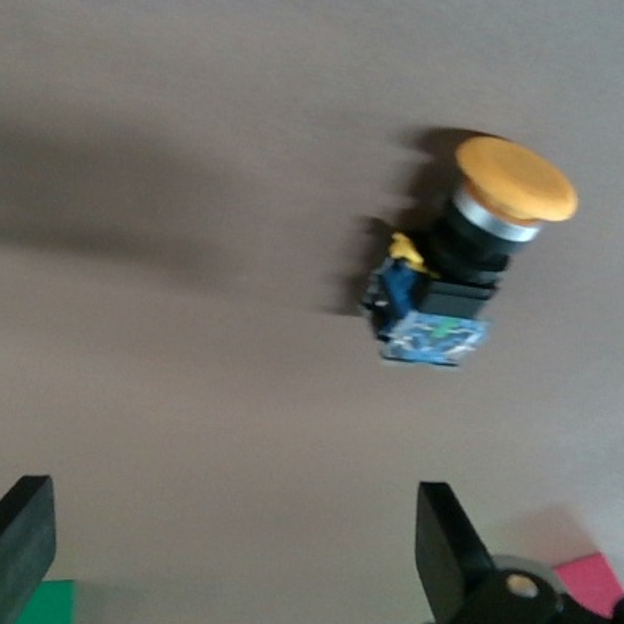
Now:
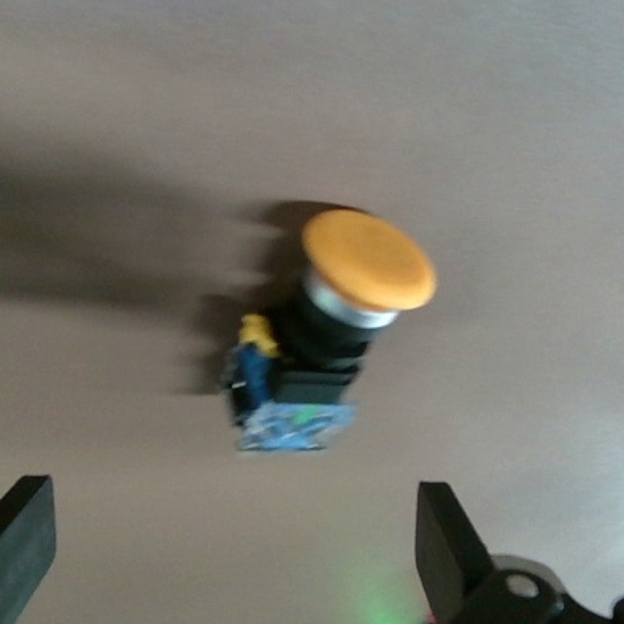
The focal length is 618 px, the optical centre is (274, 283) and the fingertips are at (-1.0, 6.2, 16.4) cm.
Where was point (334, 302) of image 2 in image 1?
[484, 214]
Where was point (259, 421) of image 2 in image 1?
[403, 331]
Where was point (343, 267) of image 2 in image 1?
[494, 181]
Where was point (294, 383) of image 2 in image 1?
[438, 294]
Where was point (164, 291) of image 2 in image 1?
[322, 210]
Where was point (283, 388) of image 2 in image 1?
[427, 298]
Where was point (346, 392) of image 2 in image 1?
[484, 308]
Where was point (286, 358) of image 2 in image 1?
[431, 272]
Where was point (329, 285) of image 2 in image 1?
[480, 197]
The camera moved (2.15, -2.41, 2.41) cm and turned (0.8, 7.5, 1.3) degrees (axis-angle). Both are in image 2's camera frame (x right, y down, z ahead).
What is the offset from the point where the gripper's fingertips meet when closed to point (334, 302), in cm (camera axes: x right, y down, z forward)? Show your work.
Same point in image 1: (484, 214)
Lens distortion: small
Corrected for the turn = (484, 214) rotated by (-0.8, -7.5, -1.3) degrees = (395, 221)
Disparity in y = 221 - 302 = -81 px
Pixels from centre = 221 - 283 = -62 px
Depth = (focal length · move down - pixels from centre · move ahead) / disparity = (618 · (-2.41) - (-62) · 2.41) / (-81) = (-1489.38 - (-149.42)) / (-81) = -1339.96 / (-81) = 16.5 cm
Right of the camera = (x - centre x) · depth / focal length = (334 - 274) · 16.5 / 618 = 1.6 cm
Down from the camera = (y - centre y) · depth / focal length = (302 - 283) · 16.5 / 618 = 0.5 cm
From the fingertips = (right, down, depth) - fingertips = (1.6, 0.5, 16.5) - (-1.0, 6.2, 16.4) = (2.6, -5.7, 0.1) cm
Between the fingers? no
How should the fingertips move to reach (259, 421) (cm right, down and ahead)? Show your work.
Same point in image 1: (403, 331)
Lens distortion: small
Corrected for the turn = (403, 331) rotated by (-0.8, -7.5, -1.3) degrees = (322, 337)
Disparity in y = 337 - 421 = -84 px
Pixels from centre = 337 - 283 = 54 px
Depth = (focal length · move down - pixels from centre · move ahead) / disparity = (618 · (-2.41) - 54 · 2.41) / (-84) = (-1489.38 - 130.14) / (-84) = -1619.52 / (-84) = 19.3 cm
Right of the camera = (x - centre x) · depth / focal length = (259 - 274) · 19.3 / 618 = -0.5 cm
Down from the camera = (y - centre y) · depth / focal length = (421 - 283) · 19.3 / 618 = 4.3 cm
From the fingertips = (right, down, depth) - fingertips = (-0.5, 4.3, 19.3) - (-1.0, 6.2, 16.4) = (0.5, -1.9, 2.9) cm
Between the fingers? no
